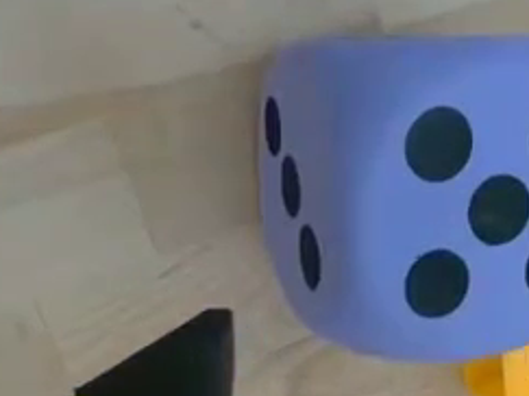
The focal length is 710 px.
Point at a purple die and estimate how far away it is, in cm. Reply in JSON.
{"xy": [443, 142], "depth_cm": 15.6}
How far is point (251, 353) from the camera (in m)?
0.238
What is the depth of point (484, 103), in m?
0.157
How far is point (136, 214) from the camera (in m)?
0.215
